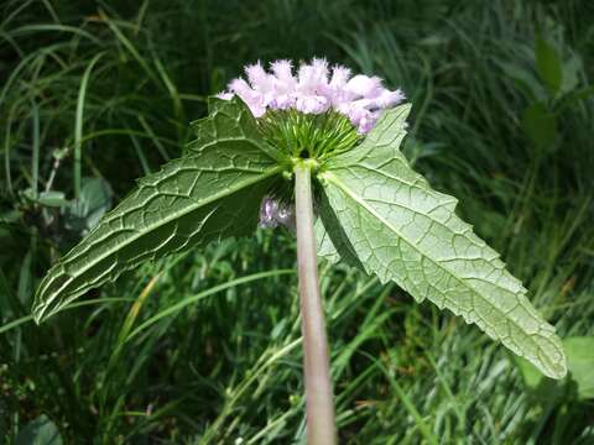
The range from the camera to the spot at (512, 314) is 0.31 m.
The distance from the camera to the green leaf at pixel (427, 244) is 0.32 m.
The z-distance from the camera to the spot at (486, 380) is 0.45 m.
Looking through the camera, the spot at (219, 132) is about 0.32 m away.
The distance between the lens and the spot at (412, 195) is 0.32 m.
